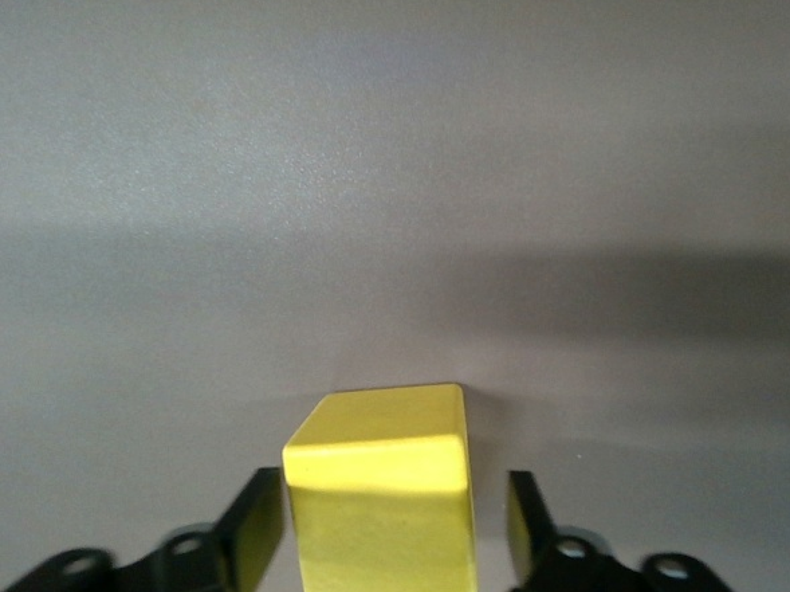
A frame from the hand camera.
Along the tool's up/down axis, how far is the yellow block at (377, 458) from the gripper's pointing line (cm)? Shift 2.2 centimetres up to line up.
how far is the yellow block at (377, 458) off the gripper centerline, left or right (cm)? From here, 0.4 centimetres to the left.
